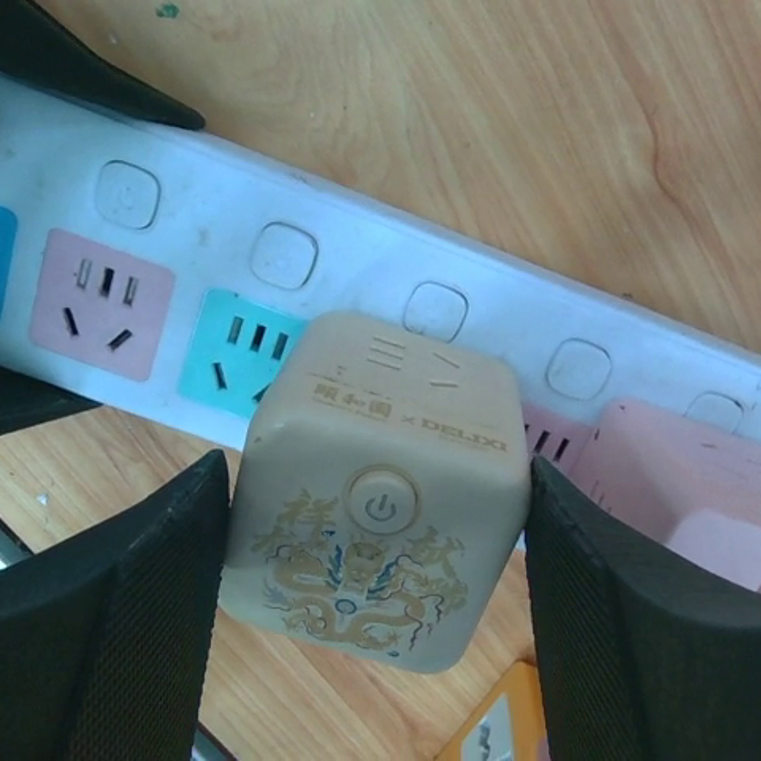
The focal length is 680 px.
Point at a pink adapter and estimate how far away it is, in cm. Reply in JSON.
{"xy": [712, 492], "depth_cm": 13.7}
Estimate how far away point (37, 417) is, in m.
0.177
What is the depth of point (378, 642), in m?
0.136
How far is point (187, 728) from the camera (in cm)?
11.4
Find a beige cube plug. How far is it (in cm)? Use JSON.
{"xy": [381, 490], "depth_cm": 12.5}
